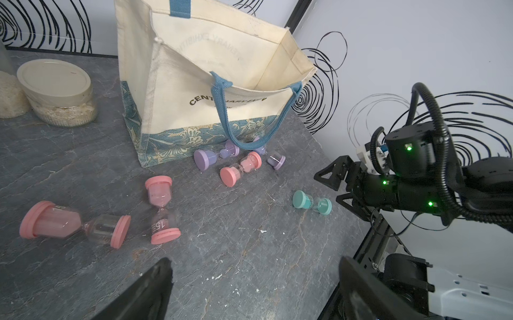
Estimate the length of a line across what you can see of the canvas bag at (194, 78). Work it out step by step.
Actual size: about 37.6 cm
Opposite edges: (120, 84), (316, 70)
Apparent size = sqrt((316 - 120)^2 + (84 - 70)^2) = 196 px
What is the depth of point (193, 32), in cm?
32.9
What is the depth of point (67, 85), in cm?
28.0
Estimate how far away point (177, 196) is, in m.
0.35
